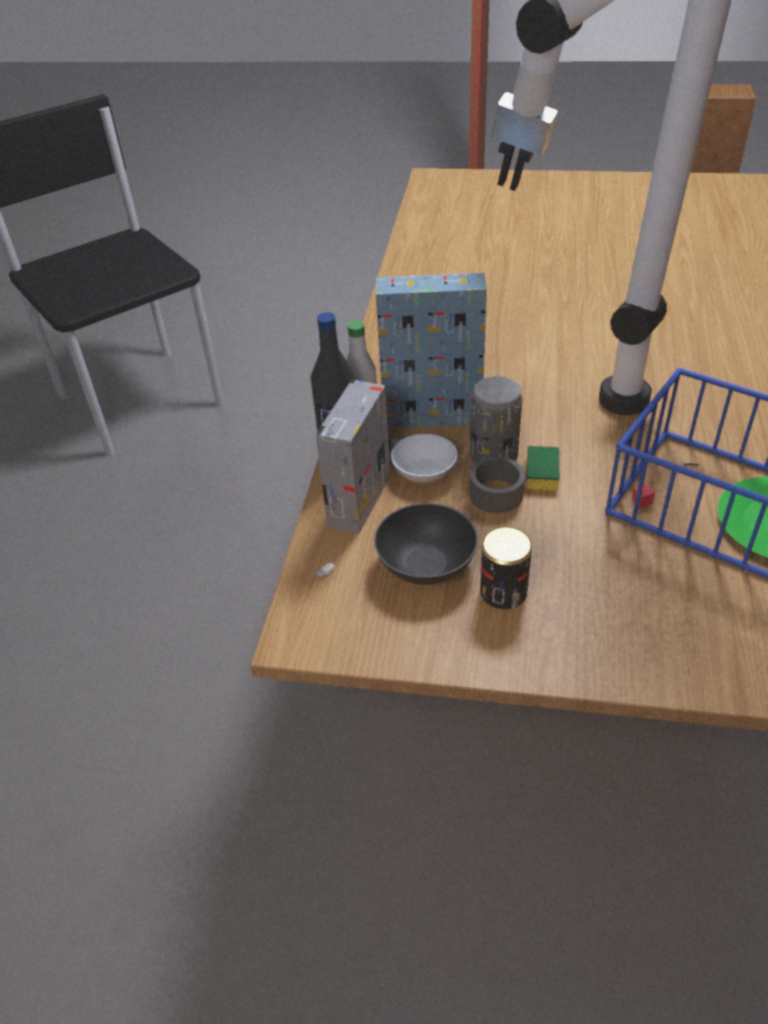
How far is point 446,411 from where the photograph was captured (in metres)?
1.645

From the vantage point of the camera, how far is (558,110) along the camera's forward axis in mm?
4524

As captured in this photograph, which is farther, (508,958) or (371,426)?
(508,958)

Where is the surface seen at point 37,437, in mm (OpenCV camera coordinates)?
(-1080, -232, 2707)

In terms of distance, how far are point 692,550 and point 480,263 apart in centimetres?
102.2

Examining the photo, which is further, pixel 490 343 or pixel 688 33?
pixel 490 343

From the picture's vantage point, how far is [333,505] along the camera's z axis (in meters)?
1.441

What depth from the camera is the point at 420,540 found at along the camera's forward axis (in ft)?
4.725

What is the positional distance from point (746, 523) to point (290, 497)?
4.371ft

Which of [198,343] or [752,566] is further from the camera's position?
[198,343]

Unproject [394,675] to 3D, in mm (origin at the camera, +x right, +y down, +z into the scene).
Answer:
(15, 236, 1255)

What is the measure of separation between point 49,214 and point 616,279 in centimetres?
287.0

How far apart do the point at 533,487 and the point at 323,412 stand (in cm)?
38.9

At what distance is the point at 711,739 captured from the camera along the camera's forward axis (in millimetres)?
1836

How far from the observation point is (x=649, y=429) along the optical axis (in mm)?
1499

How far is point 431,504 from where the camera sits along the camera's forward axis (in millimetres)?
1429

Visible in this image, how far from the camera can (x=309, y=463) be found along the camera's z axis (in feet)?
8.378
